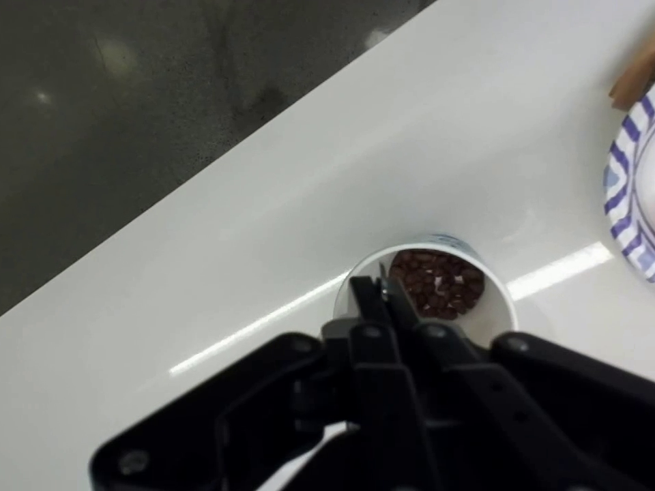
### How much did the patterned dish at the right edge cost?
The photo can't tell.

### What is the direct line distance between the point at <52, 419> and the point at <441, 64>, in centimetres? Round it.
49cm

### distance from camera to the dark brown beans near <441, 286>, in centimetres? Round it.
35cm

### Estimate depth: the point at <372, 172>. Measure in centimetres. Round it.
36cm

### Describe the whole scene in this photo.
A black gripper reaches over a round white container holding dark brown beans on a glossy white surface. Part of a blue-and-white patterned dish and something brown show at the right edge. A dark grey floor is visible at the upper left.

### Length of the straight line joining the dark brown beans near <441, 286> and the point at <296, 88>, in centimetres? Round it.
102cm

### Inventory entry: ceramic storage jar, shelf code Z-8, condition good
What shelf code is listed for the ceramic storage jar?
Z-8

